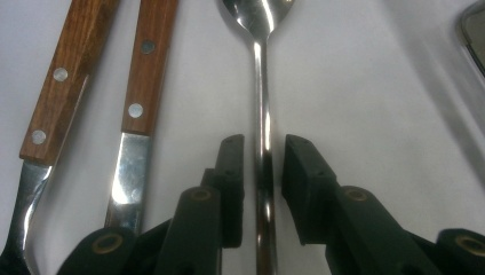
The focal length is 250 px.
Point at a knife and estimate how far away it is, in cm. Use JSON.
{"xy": [145, 99], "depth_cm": 10.3}
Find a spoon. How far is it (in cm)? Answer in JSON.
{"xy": [257, 14], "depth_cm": 9.3}
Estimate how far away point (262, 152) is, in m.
0.109
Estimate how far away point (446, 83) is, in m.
0.112
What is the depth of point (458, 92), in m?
0.111
